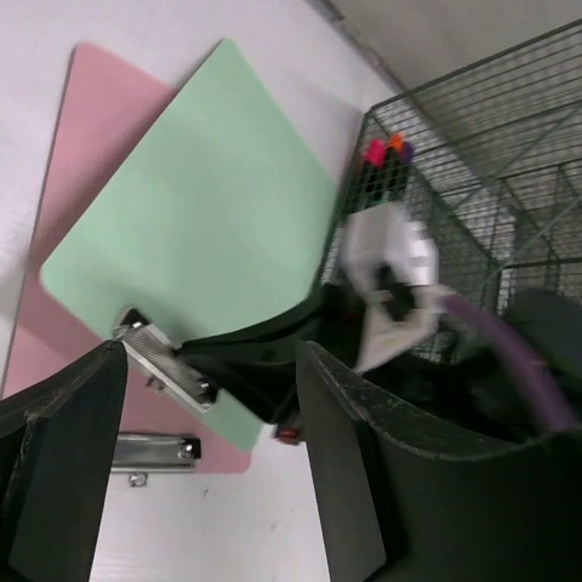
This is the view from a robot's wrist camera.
the mint-green sheet seen at x=203, y=235 L-R distance from jaws: left: 0.015 m
lateral move to align with the pink clipboard seen at x=113, y=100: left: 0.081 m
